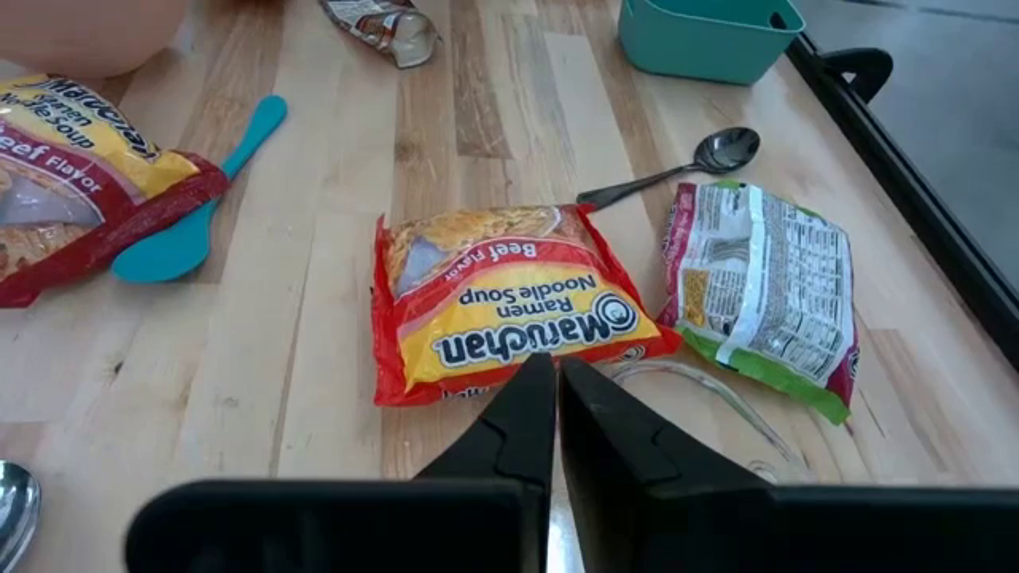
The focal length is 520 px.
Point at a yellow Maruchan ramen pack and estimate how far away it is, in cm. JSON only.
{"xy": [505, 306], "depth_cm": 24.4}
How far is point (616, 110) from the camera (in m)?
0.43
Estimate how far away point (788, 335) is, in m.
0.27
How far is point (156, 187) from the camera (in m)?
0.27
